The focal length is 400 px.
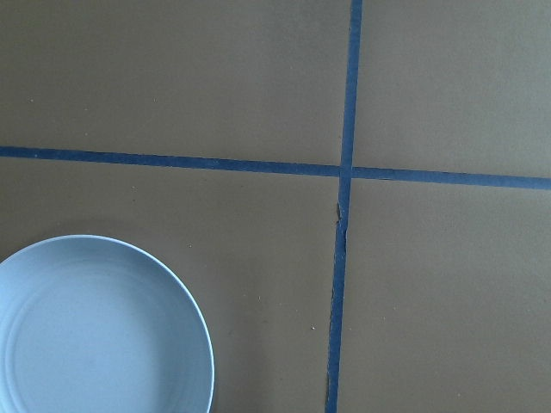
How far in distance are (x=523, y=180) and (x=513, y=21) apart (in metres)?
0.15

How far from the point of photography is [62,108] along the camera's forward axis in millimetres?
373

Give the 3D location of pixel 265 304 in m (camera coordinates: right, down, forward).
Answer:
(-0.010, 0.089, 0.358)

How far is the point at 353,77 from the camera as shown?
0.36 metres

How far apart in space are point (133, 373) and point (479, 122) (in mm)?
384

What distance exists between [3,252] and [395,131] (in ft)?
1.25

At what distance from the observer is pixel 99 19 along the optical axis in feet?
1.23

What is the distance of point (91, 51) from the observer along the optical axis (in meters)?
0.38

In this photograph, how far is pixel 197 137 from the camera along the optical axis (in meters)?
0.37

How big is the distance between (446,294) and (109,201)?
31.6cm

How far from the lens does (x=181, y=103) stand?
0.37 meters

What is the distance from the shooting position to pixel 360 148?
0.36 meters

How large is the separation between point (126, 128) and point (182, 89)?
6.3 centimetres

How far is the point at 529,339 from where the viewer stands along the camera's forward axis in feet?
1.14

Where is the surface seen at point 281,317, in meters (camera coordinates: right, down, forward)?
(0.005, 0.101, 0.357)

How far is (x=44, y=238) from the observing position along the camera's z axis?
1.215 feet

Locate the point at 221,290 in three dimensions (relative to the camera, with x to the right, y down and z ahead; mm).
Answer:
(-50, 77, 361)

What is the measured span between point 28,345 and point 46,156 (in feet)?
0.57
